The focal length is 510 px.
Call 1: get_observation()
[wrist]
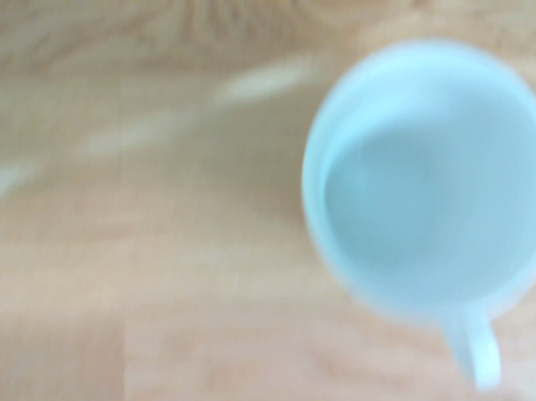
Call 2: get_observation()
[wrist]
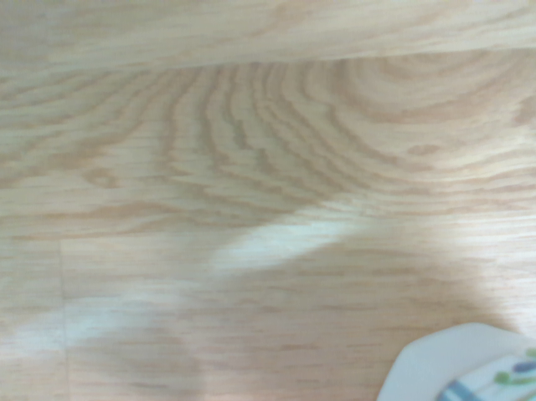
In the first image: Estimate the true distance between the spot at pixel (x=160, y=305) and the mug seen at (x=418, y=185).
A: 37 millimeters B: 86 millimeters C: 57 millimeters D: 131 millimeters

D

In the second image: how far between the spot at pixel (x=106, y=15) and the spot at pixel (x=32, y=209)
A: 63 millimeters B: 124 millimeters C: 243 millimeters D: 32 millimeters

A

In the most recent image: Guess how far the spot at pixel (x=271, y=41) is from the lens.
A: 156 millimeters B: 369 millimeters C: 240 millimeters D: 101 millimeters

A

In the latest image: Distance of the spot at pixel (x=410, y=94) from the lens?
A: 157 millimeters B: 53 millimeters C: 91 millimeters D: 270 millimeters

A

